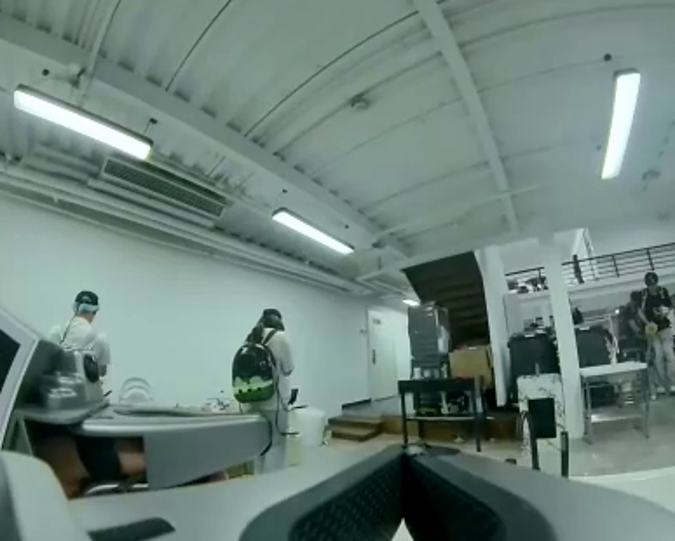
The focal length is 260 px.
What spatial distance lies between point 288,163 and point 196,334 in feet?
7.104

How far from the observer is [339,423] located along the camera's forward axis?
3.655m

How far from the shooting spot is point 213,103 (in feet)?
5.970

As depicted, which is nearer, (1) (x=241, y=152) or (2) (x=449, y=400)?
(1) (x=241, y=152)

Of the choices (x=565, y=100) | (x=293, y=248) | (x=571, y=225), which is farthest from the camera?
(x=293, y=248)

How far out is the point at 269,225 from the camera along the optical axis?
3.417 metres

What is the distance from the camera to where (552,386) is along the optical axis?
71.60 inches

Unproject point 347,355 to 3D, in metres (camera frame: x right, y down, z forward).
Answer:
(0.156, 1.519, 4.628)

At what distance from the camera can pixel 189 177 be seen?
2.438m

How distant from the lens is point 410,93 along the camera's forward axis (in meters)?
1.685

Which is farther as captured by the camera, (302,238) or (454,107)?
(302,238)

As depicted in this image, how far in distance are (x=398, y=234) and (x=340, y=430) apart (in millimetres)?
2913

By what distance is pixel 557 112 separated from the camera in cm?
149.7

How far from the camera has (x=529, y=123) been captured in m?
1.671

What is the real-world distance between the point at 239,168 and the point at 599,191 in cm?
382.1

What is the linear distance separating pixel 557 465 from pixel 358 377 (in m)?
3.619

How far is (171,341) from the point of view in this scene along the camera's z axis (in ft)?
9.243

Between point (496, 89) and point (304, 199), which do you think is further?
point (304, 199)

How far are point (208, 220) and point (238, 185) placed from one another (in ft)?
1.760

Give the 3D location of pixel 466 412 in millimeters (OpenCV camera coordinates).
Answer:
(1549, 1748, 2673)

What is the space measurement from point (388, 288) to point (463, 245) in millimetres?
1768

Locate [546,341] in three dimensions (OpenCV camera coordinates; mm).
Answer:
(2549, 807, 2503)

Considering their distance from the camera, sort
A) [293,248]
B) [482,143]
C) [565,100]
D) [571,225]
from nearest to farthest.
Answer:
[565,100], [482,143], [571,225], [293,248]
